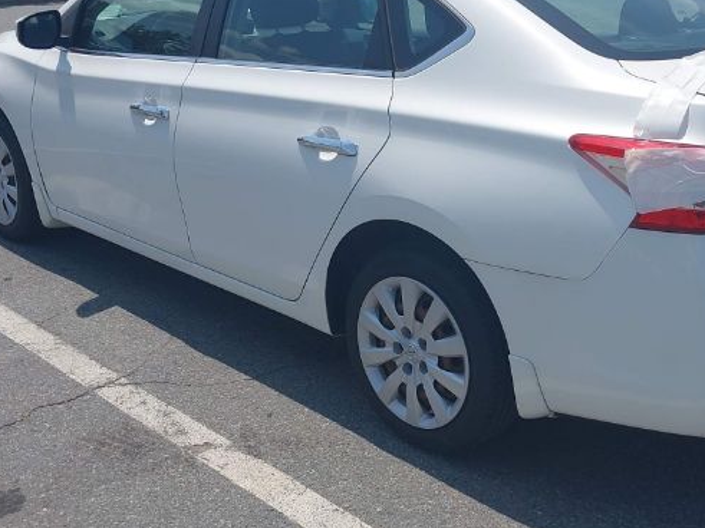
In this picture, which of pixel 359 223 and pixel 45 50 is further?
pixel 45 50

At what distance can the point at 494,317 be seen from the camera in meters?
3.51

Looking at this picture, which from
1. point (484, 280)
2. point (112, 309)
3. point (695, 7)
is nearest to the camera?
point (484, 280)

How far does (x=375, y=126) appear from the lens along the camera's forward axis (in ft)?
12.4

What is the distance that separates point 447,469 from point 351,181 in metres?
1.02

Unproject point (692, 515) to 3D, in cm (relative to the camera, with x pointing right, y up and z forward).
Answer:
(105, -78, 348)

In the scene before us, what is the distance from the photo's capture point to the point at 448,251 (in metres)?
3.58

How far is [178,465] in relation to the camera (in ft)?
12.8

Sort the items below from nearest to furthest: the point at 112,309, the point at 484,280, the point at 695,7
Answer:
the point at 484,280
the point at 695,7
the point at 112,309

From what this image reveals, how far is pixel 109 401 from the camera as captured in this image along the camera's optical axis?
14.3 ft

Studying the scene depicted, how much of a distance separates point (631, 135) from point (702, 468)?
1291mm

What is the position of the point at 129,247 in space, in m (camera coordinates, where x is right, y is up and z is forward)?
(-0.98, 0.07, 5.15)

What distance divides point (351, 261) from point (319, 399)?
2.07 ft

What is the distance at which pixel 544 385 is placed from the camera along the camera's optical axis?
3401 millimetres

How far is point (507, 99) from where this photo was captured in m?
3.46

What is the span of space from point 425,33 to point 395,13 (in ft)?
0.56

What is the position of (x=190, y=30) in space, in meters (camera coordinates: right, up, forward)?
(-0.66, 0.96, 4.72)

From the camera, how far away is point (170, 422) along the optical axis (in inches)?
165

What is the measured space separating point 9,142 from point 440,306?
10.1ft

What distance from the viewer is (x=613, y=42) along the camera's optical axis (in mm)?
3573

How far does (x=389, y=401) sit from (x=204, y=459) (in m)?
0.65

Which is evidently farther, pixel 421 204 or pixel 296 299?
pixel 296 299

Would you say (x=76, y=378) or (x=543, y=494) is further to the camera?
(x=76, y=378)
